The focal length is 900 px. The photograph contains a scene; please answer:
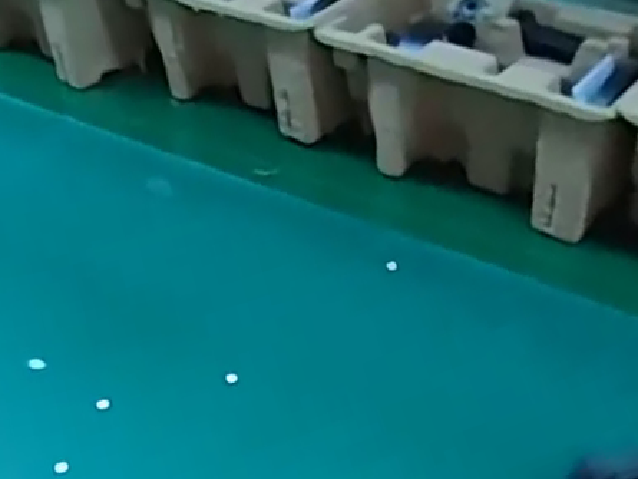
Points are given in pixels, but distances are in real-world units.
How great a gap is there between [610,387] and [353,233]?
19.8 cm

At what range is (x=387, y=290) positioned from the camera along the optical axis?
22.39 inches

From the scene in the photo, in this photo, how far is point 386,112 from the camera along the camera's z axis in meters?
0.65

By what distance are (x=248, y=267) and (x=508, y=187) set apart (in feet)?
0.65

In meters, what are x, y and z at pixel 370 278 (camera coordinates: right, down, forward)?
(0.032, 0.025, 0.578)

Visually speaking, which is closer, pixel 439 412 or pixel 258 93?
pixel 439 412

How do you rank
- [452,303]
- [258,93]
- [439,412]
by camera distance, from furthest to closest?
[258,93], [452,303], [439,412]

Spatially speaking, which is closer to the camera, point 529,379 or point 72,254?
point 529,379

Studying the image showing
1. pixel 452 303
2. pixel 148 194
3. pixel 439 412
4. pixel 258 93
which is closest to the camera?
pixel 439 412

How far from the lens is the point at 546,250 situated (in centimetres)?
62.1

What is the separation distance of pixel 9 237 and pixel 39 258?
0.131ft

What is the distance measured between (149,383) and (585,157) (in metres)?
0.30

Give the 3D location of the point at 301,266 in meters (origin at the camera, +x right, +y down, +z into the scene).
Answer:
(-0.012, 0.017, 0.592)

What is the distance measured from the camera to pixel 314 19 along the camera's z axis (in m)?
0.65

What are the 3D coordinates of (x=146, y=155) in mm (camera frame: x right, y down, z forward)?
(-137, -66, 702)

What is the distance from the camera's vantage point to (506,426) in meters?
0.49

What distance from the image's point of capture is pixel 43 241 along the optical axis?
621mm

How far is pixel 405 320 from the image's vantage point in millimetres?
550

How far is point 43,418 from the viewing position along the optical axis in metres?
0.48

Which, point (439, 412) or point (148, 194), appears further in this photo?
point (148, 194)

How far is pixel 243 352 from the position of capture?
53.0 centimetres

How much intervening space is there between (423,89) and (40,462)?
351 millimetres

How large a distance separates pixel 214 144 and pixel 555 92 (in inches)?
10.97
